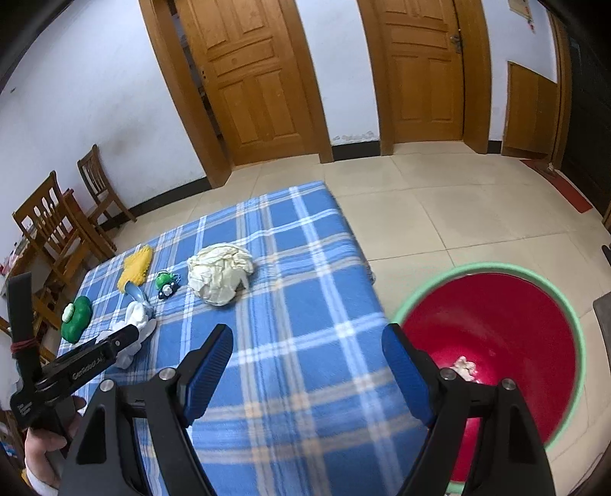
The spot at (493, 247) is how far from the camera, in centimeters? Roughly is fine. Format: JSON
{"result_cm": 81}
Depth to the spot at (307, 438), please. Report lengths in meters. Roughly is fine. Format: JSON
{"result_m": 0.13}
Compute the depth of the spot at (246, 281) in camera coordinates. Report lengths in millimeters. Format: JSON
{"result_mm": 225}
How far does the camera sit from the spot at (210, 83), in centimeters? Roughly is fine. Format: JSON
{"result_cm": 132}
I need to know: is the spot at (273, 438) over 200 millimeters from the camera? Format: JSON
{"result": false}
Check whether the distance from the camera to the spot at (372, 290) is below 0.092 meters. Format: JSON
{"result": false}
